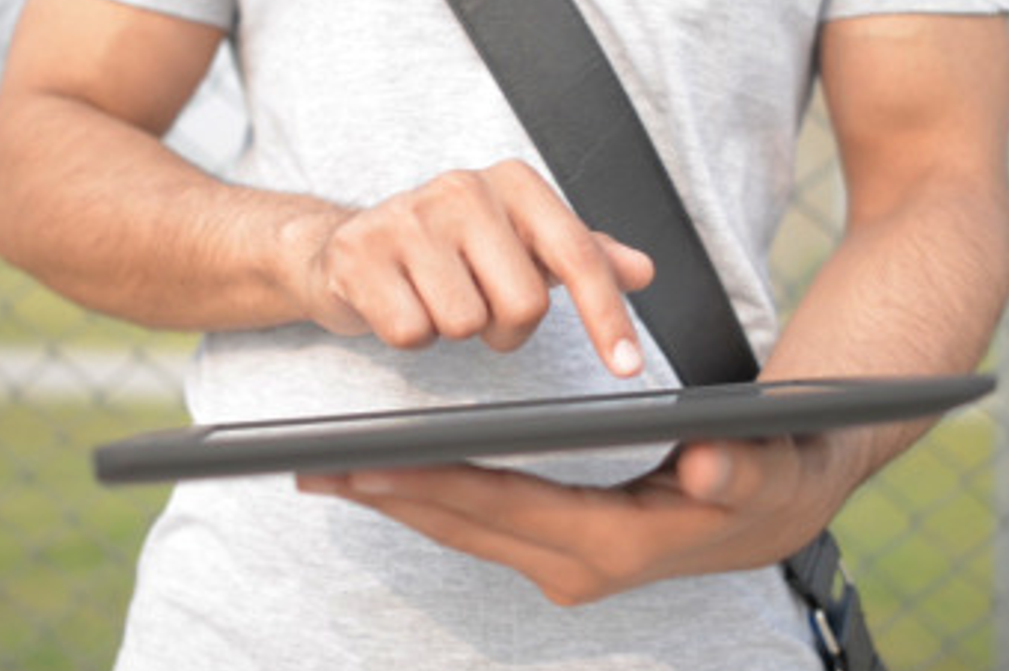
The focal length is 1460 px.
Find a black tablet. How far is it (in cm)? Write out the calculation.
Position in the image: (529, 429)
Endpoints: (93, 455), (992, 384)
Apparent size = √((992 − 93)² + (455 − 384)²) = 902 px
Real size ≈ 25.0 cm
Distance = focal length × real size / apparent size = 1460 × 25.0 / 902 = 40.5 cm
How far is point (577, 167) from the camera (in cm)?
59.2
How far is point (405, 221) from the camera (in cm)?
47.0
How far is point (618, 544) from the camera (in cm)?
50.1
